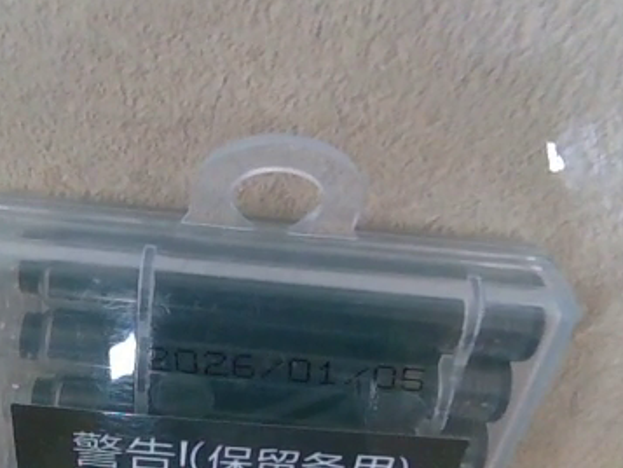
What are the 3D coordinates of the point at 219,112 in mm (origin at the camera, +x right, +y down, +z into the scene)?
(-8, -11, 60)

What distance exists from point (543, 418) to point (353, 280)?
0.117 ft

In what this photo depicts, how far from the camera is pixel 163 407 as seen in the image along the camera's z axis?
2.44 inches

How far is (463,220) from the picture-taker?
0.07 meters

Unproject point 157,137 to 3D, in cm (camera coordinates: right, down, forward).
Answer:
(-1.4, -0.9, 6.1)

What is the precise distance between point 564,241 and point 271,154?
0.03m

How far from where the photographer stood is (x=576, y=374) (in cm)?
7.9

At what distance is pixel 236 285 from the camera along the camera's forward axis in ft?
0.19

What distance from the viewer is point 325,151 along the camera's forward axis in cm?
6.3

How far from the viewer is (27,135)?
2.34 inches

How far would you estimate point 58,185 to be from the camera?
62 mm

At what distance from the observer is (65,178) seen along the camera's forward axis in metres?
0.06

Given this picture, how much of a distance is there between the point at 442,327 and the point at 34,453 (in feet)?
0.13

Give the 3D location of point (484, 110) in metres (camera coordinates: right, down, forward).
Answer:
(0.015, -0.011, 0.063)

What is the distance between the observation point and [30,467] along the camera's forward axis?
64mm

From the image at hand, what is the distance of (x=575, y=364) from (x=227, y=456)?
4.0cm

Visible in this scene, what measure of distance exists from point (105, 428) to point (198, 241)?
2.0cm
